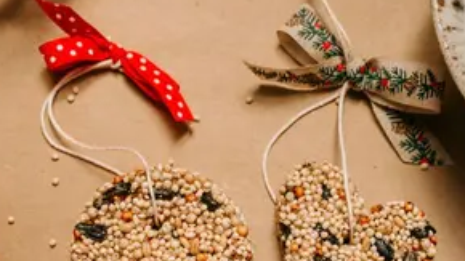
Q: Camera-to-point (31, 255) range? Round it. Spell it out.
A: twenty-two inches
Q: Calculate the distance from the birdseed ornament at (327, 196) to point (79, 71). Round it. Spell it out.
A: five inches
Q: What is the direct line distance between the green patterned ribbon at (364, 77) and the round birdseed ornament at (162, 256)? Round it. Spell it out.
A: four inches
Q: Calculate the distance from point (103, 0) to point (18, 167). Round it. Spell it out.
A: three inches
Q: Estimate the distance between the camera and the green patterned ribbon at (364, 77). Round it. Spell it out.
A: twenty-two inches
